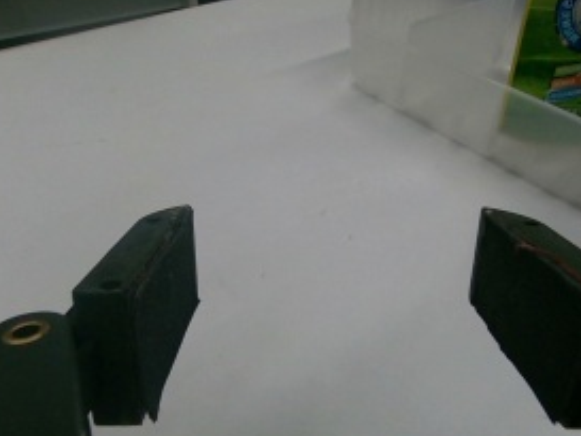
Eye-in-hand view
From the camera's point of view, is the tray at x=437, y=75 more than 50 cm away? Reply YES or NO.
NO

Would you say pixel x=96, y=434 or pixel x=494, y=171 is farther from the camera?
pixel x=494, y=171

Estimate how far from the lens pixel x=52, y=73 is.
36.5 cm

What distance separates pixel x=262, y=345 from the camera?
19.2 cm

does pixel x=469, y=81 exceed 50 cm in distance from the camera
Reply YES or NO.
NO

